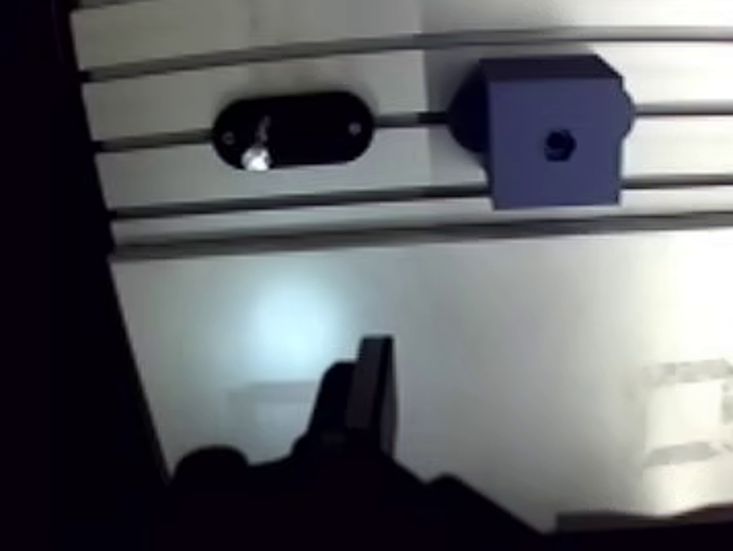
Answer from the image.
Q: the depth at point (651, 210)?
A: about 50.8 centimetres
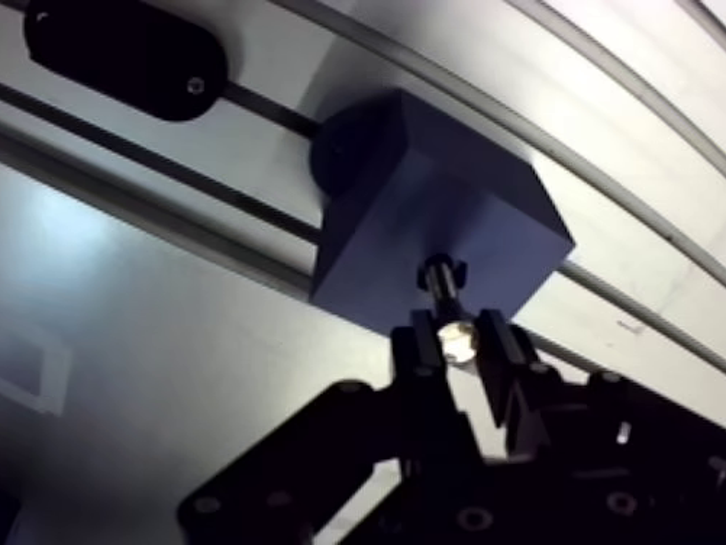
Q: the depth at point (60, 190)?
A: about 25.1 centimetres
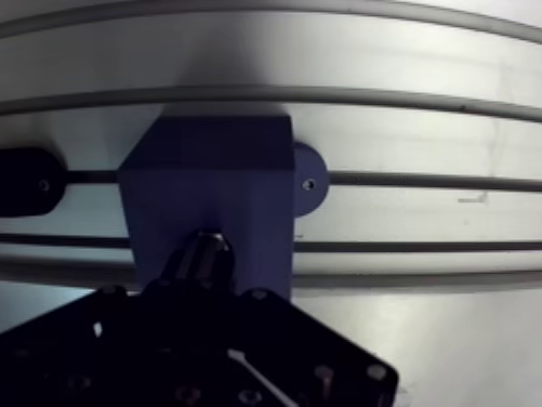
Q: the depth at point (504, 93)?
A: about 21.1 centimetres
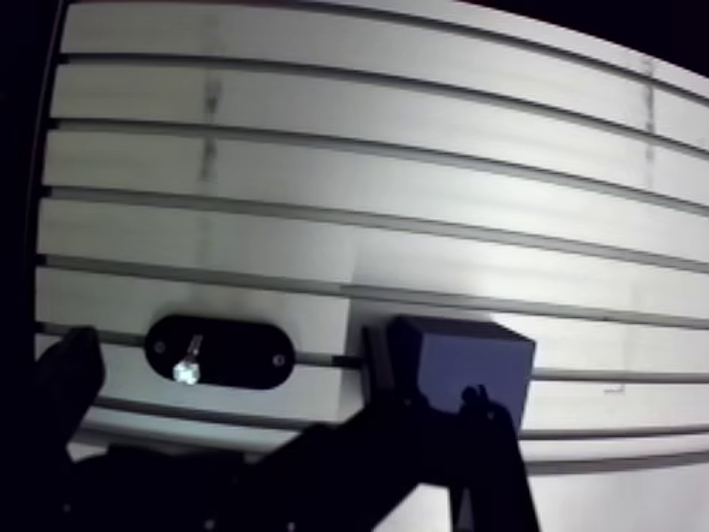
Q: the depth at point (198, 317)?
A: about 35.5 centimetres
